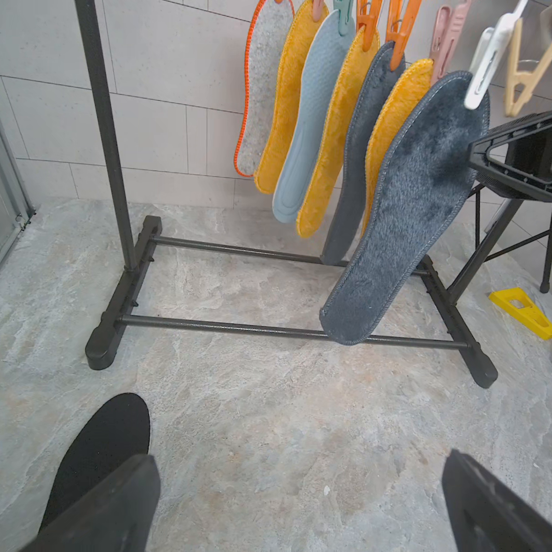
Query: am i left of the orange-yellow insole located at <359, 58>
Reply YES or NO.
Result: YES
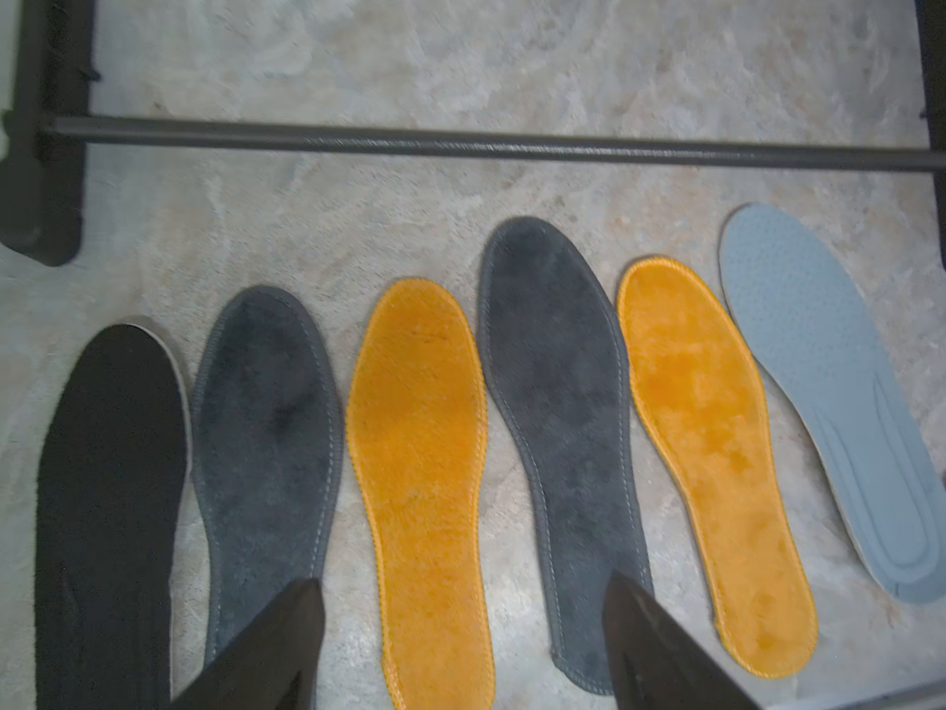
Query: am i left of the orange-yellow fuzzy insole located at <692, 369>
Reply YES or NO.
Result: YES
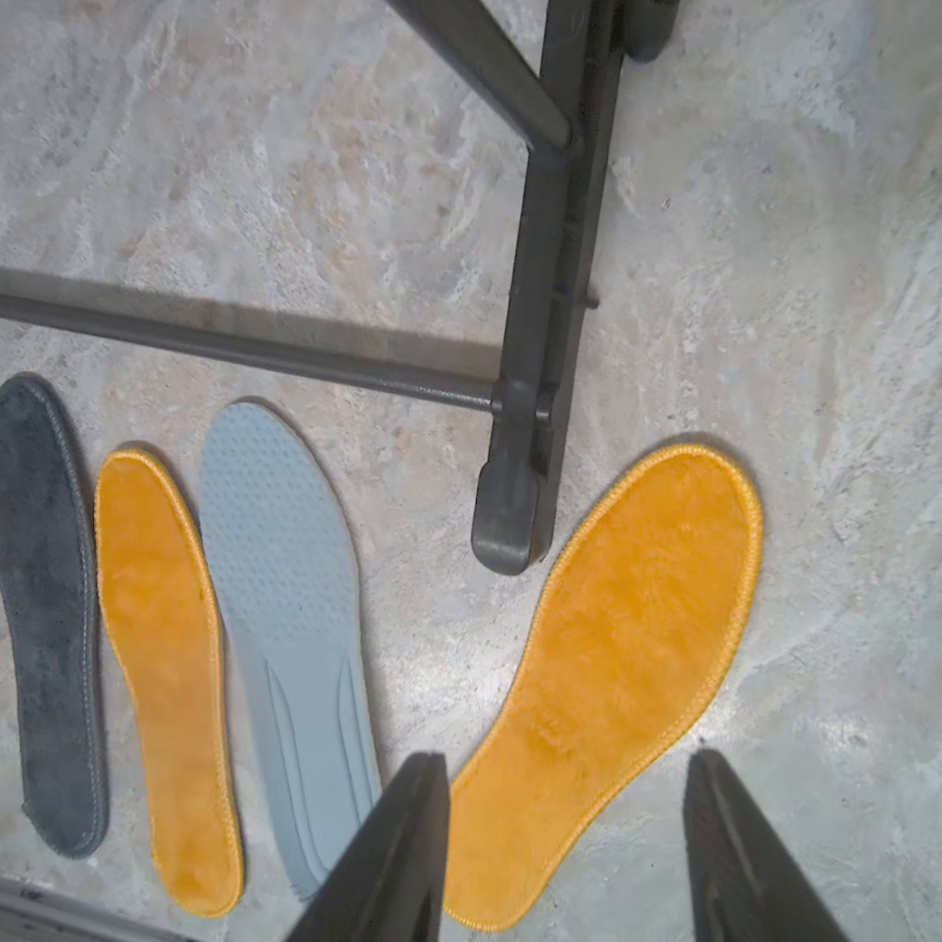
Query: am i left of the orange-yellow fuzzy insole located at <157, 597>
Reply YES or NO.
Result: NO
